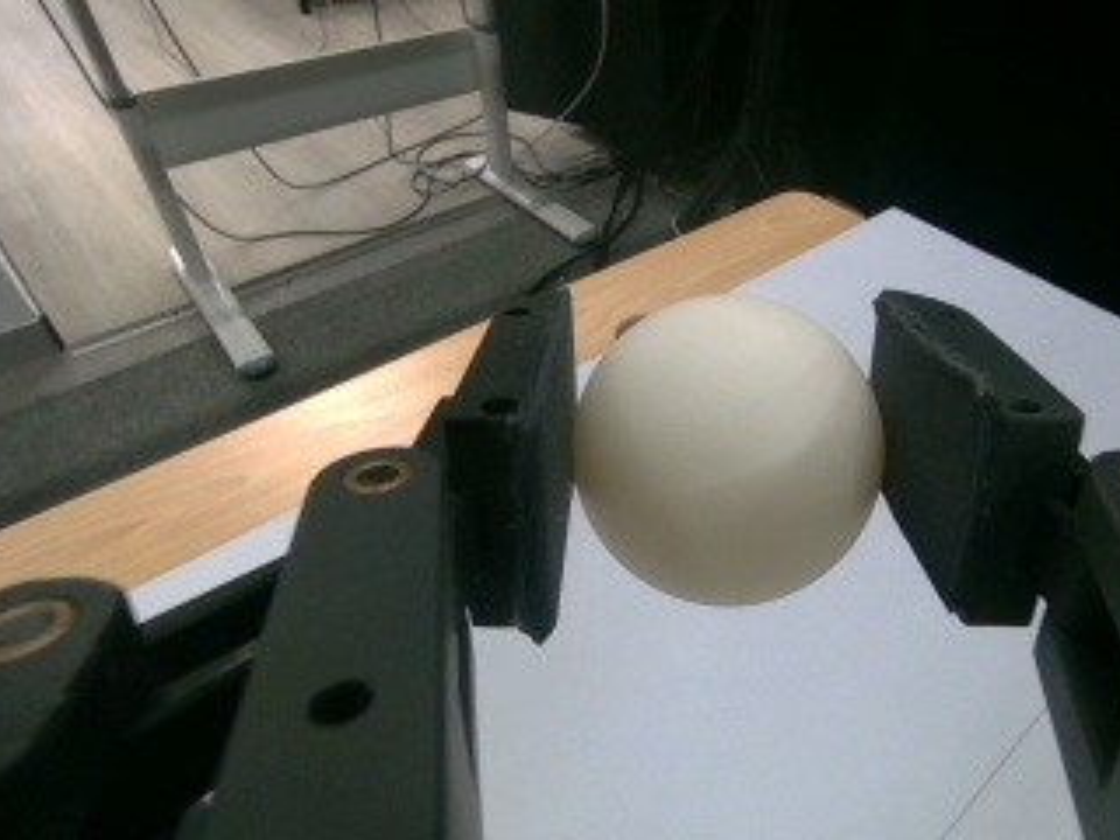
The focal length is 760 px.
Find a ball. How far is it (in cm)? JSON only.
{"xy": [729, 453], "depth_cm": 9.9}
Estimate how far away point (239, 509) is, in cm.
40.5
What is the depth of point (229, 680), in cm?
6.8
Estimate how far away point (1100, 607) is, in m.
0.07
